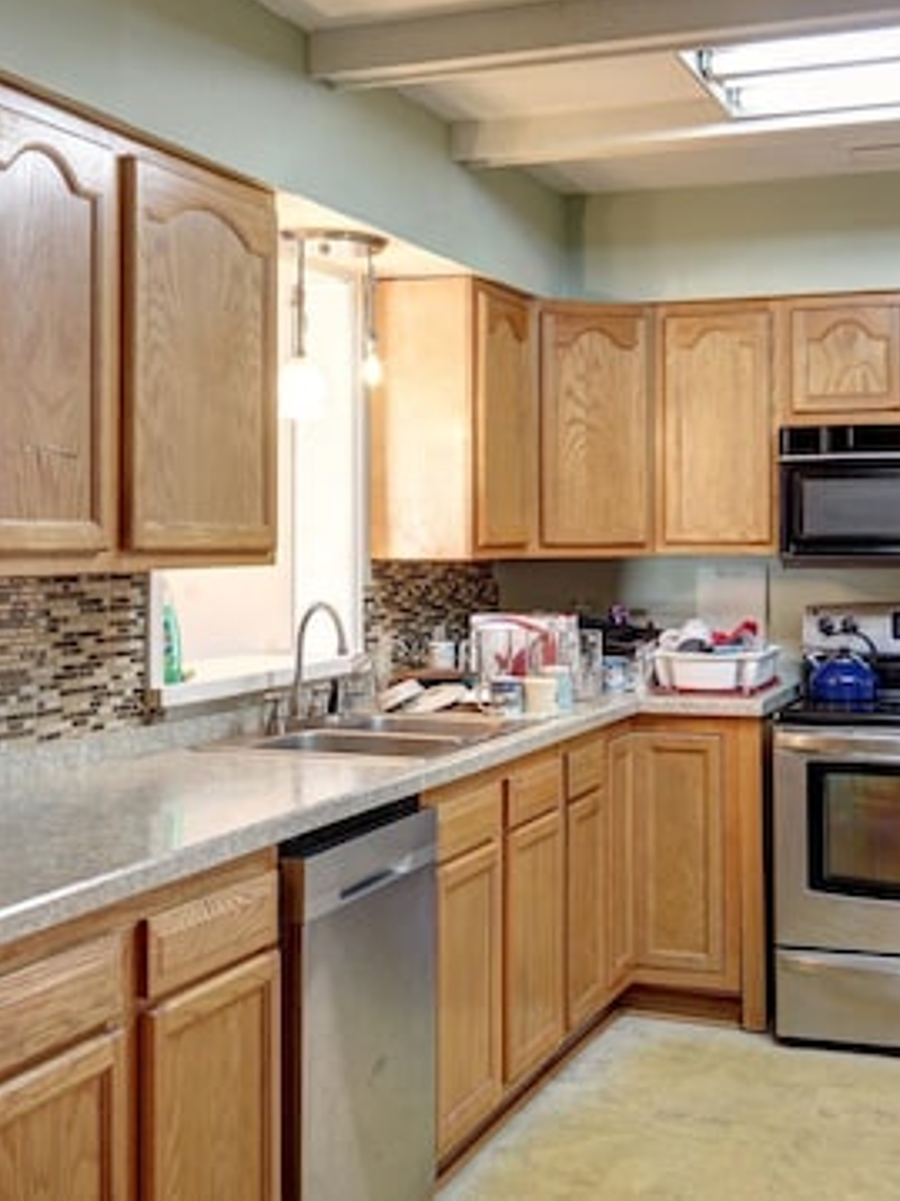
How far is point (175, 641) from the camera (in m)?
3.492
